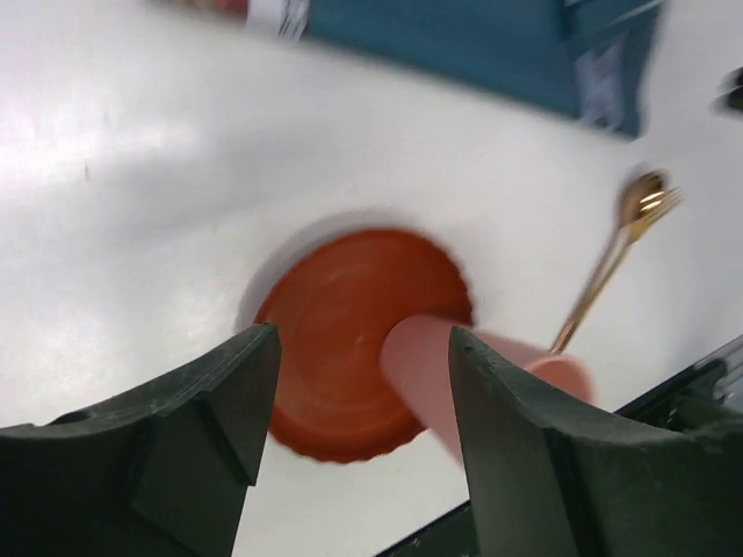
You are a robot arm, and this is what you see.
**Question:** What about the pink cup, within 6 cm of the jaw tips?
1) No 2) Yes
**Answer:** 1

